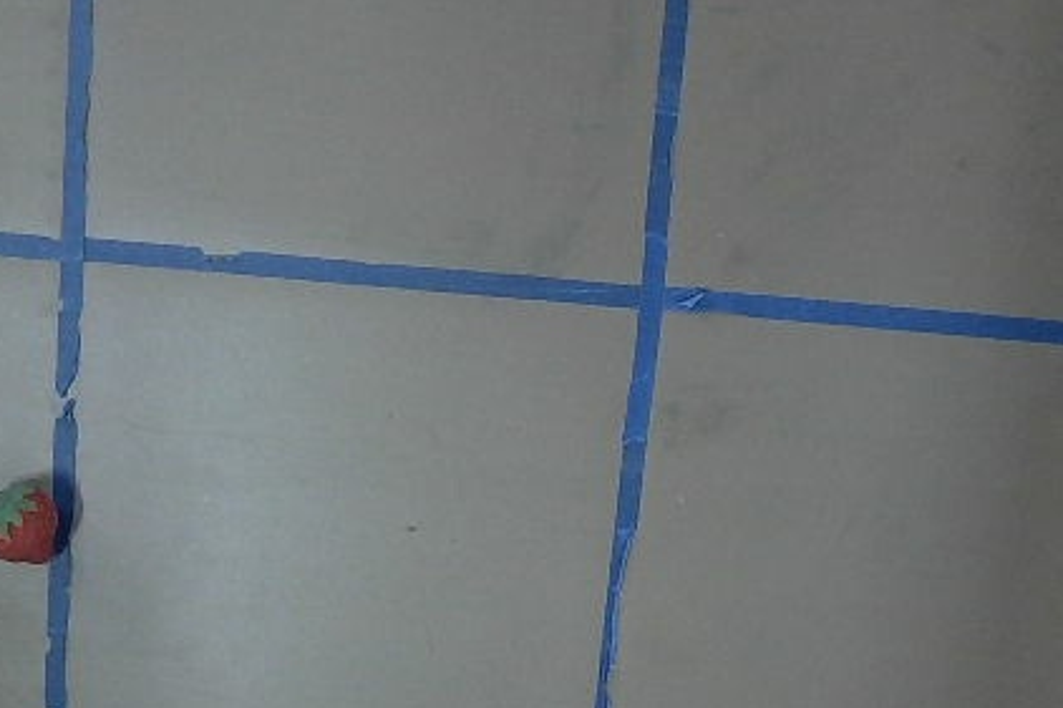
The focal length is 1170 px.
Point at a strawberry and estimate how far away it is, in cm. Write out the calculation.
Pixel: (18, 517)
Opposite edges: (13, 485), (13, 560)
Size in pixels = 560 − 485 = 75 px
Actual size ≈ 3.1 cm
Distance = focal length × actual size / size in pixels = 1170 × 3.1 / 75 = 48.4 cm
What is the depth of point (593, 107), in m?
0.481
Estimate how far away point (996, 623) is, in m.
0.514
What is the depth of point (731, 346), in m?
0.496
